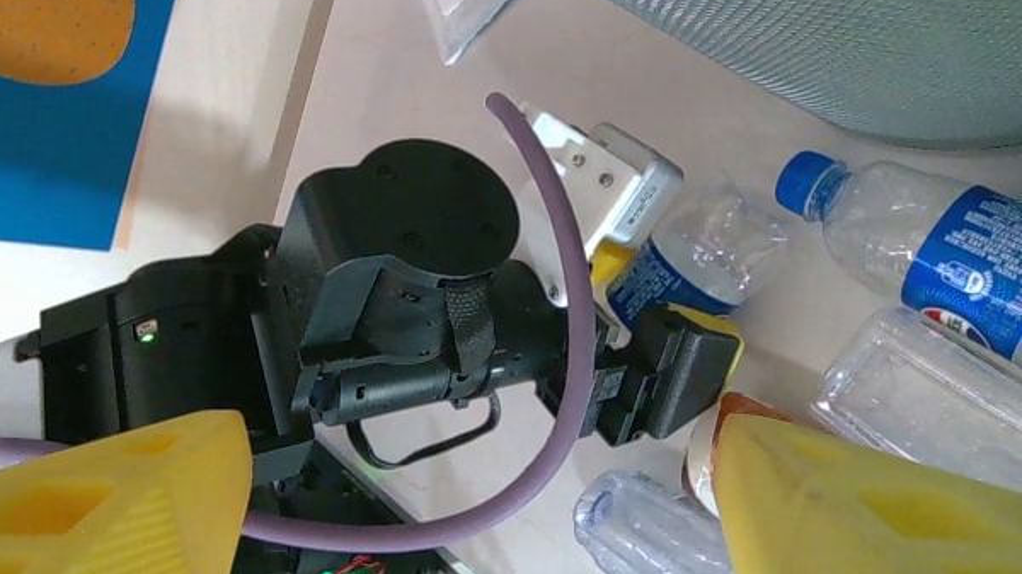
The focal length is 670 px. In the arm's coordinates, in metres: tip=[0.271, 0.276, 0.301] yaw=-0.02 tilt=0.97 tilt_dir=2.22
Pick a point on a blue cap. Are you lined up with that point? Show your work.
Blue cap: pixel (801, 193)
Spot straight below the gripper: (877, 397)
Error right in the image ~ -0.026 m
Error up in the image ~ 0.091 m
Image right, in the arm's axes = (cos(yaw), sin(yaw)) = (cos(-0.02), sin(-0.02)) = (1.000, -0.020)
Image up, in the arm's axes = (-sin(yaw), cos(yaw)) = (0.020, 1.000)
Move = error right * image right + error up * image up = -0.026 * (1.000, -0.020) + 0.091 * (0.020, 1.000) = (-0.024, 0.092) m
Target = tip + move = (0.271, 0.276) + (-0.024, 0.092) = (0.247, 0.368) m
Length of the move = sqrt((-0.024)**2 + 0.092**2) = 0.095 m
Lined up (within 0.02 m)? 0.095 >= 0.02, so no
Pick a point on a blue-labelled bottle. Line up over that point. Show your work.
Blue-labelled bottle: pixel (932, 241)
Spot straight below the gripper: (877, 397)
Error right in the image ~ 0.026 m
Error up in the image ~ 0.059 m
Image right, in the arm's axes = (cos(yaw), sin(yaw)) = (cos(-0.02), sin(-0.02)) = (1.000, -0.020)
Image up, in the arm's axes = (-sin(yaw), cos(yaw)) = (0.020, 1.000)
Move = error right * image right + error up * image up = 0.026 * (1.000, -0.020) + 0.059 * (0.020, 1.000) = (0.027, 0.058) m
Target = tip + move = (0.271, 0.276) + (0.027, 0.058) = (0.298, 0.334) m
Length of the move = sqrt(0.027**2 + 0.058**2) = 0.064 m
Lined up before the move (within 0.02 m)? 0.064 >= 0.02, so no
